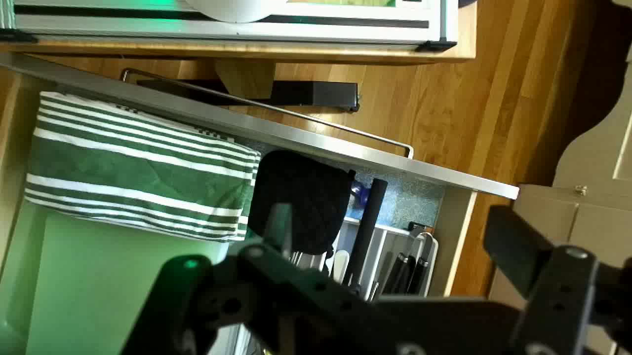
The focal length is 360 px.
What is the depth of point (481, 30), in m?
1.297
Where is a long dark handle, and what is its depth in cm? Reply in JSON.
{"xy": [378, 188], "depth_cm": 67.2}
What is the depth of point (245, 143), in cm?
68.8
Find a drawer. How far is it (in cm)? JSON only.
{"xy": [31, 75], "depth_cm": 57.1}
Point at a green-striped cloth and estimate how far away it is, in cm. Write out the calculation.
Position in the image: (128, 169)
Edge pixels: (131, 225), (152, 115)
Apparent size = sqrt((152 - 131)^2 + (225 - 115)^2) = 112 px
Real size ≈ 17.3 cm
Depth = focal length * real size / apparent size = 360 * 17.3 / 112 = 55.6 cm
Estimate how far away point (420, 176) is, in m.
0.614
